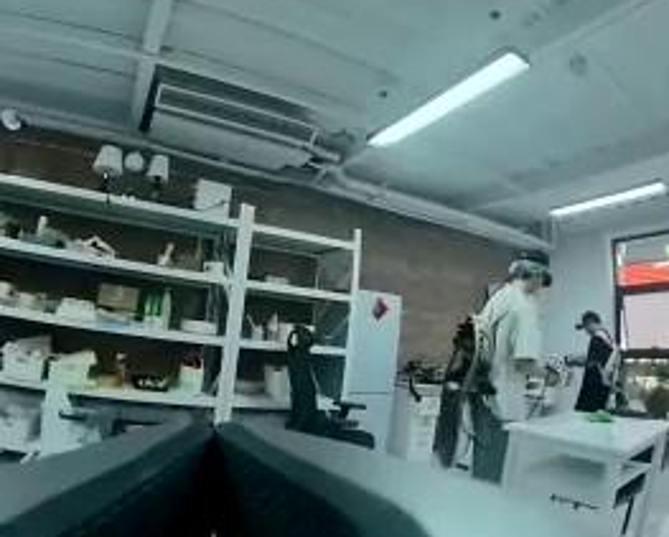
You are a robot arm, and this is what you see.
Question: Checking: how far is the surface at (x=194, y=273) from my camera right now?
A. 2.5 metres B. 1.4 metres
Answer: A.

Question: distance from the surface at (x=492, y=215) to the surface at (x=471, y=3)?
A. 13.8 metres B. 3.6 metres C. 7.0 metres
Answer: B.

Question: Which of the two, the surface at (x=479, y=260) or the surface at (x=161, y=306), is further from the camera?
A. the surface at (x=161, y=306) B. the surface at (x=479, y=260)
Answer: B.

